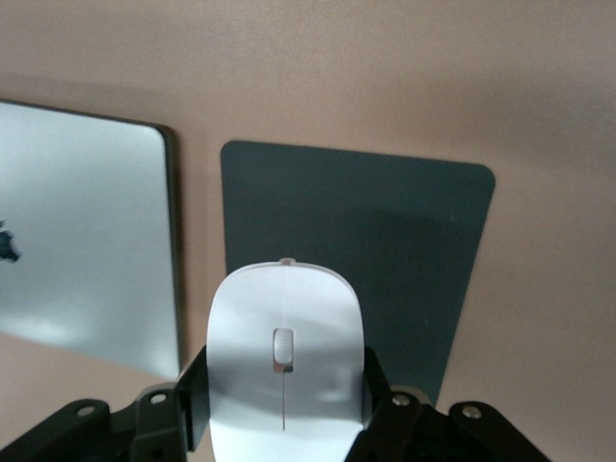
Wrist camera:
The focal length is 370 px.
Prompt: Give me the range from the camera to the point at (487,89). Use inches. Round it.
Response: ~7in

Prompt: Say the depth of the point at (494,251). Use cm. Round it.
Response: ~22cm

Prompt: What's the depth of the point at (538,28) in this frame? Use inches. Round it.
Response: ~7in

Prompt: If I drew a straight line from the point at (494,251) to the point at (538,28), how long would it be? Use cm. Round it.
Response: ~12cm

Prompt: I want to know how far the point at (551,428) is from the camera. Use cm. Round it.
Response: ~26cm

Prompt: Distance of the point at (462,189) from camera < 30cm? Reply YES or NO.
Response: YES

